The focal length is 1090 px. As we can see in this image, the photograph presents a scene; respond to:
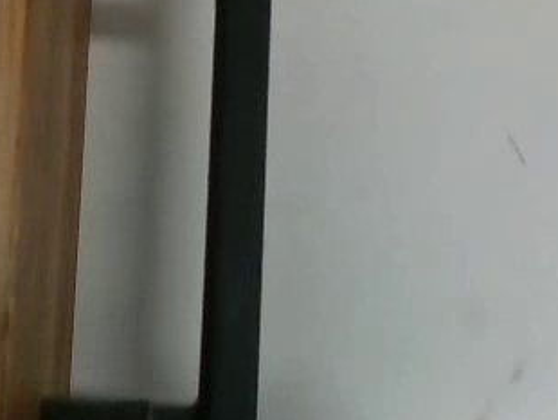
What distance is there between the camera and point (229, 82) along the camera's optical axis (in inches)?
11.24

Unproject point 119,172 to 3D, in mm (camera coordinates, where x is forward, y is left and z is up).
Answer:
(344, 50, 12)

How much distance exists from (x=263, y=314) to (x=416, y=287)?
1.89 inches

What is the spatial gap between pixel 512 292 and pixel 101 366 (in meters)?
0.128

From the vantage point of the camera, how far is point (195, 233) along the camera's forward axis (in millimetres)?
340

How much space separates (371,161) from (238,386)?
0.352 feet

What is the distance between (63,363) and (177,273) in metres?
0.051

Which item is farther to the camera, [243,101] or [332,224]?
[332,224]

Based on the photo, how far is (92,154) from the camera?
344mm

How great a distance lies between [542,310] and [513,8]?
98 mm

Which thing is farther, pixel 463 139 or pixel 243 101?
pixel 463 139

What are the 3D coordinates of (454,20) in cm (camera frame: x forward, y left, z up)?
(36.1, -5.6, 6.0)

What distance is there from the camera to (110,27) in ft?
1.162

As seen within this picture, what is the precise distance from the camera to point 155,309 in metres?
0.334

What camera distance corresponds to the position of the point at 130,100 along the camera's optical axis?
1.146 ft

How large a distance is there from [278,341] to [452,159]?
0.080 metres

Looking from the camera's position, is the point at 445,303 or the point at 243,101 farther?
the point at 445,303

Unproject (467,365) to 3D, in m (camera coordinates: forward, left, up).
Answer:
(0.333, -0.057, -0.047)

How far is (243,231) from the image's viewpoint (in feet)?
0.908

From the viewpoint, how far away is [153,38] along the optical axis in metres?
0.354

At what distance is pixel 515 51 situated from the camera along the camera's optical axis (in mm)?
359
